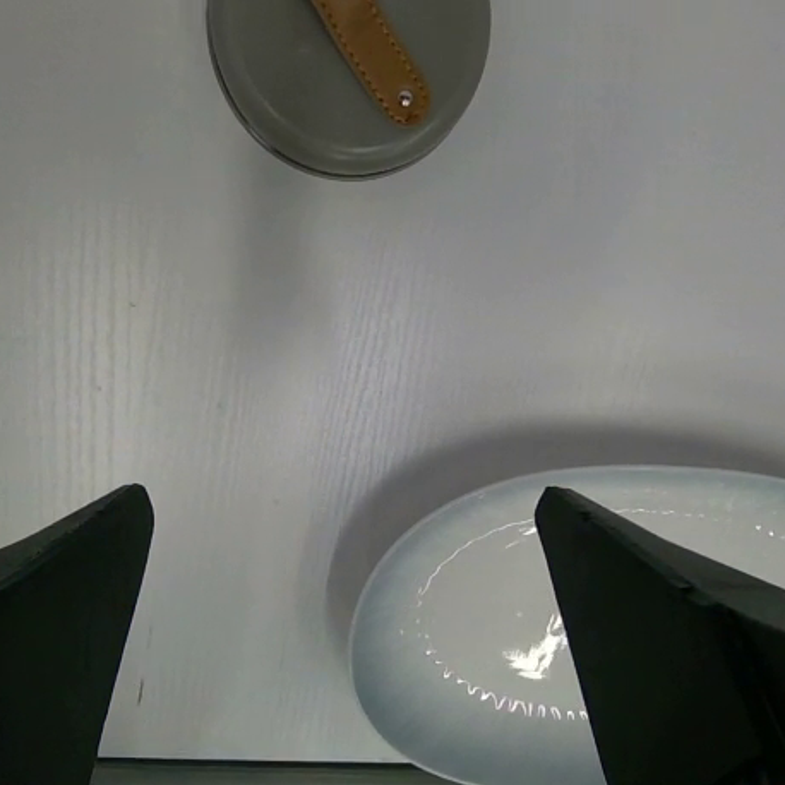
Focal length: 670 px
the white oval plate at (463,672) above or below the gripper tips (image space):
Below.
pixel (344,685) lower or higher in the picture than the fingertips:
Lower.
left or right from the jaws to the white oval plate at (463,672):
Right.
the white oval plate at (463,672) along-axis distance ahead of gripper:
44mm.
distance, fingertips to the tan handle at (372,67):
177mm.
